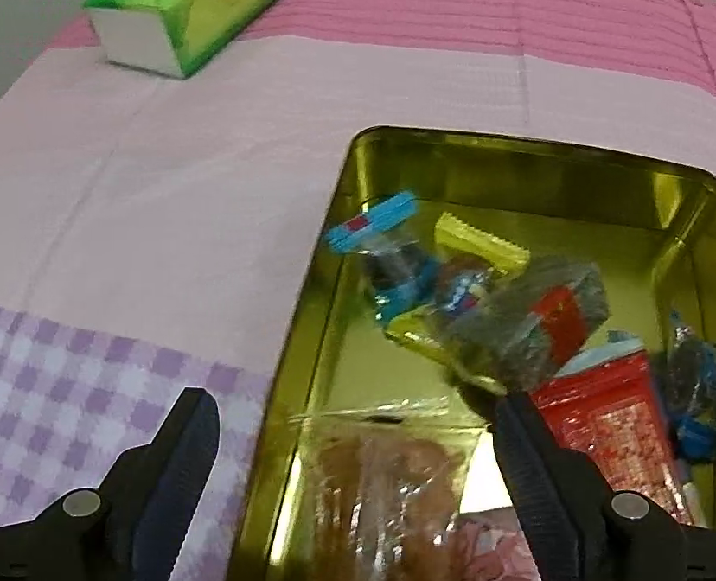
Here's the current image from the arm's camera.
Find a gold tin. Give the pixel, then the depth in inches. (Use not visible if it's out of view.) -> (533,166), 8.7 in
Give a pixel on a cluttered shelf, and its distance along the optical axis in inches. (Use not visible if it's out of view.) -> not visible
